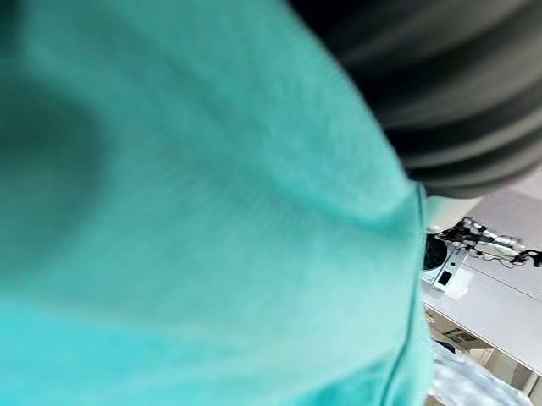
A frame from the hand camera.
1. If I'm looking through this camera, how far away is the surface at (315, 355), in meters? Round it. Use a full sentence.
The depth of the surface at (315, 355) is 0.09 meters.
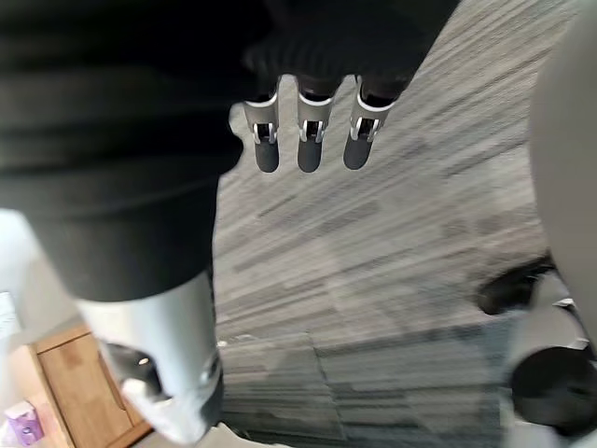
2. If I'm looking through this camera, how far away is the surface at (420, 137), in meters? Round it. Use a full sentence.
The depth of the surface at (420, 137) is 0.55 meters.
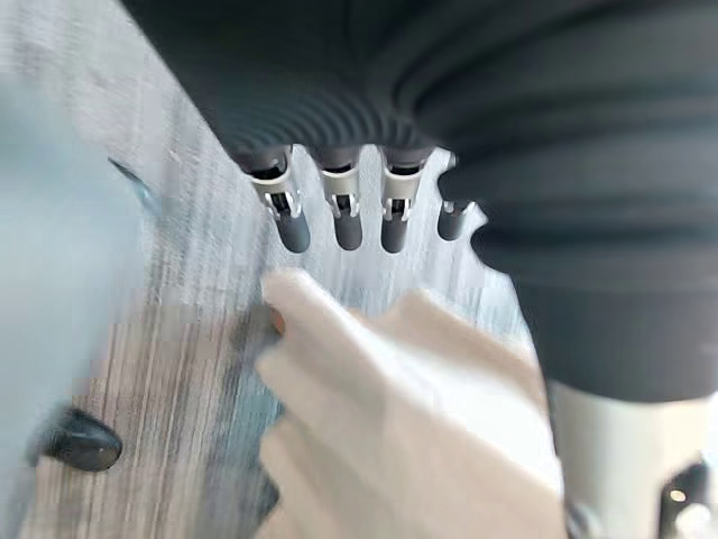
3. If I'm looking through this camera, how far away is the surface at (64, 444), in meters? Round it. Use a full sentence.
The depth of the surface at (64, 444) is 0.48 meters.
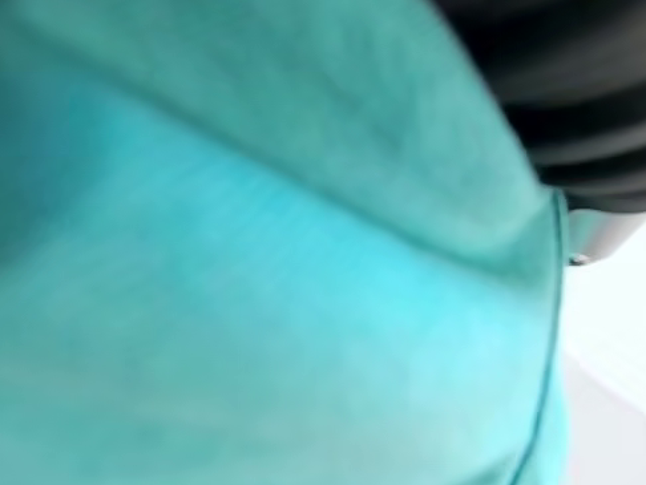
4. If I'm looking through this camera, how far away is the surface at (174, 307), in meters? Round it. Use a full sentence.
The depth of the surface at (174, 307) is 0.06 meters.
